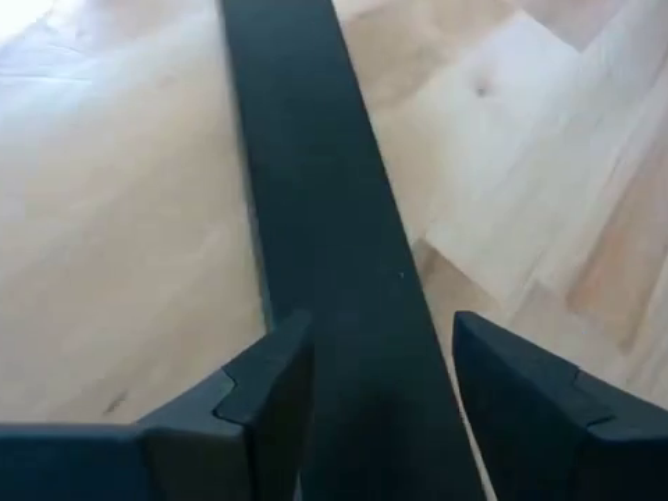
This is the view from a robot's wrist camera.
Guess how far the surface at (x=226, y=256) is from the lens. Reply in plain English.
Depth: 14.3 cm.
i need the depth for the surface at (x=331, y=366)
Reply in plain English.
That's 13.2 cm.
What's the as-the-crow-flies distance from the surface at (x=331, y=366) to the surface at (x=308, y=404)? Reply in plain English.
Close to 4.0 cm.
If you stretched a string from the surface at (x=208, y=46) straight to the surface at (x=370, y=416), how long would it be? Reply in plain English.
Roughly 15.5 cm.
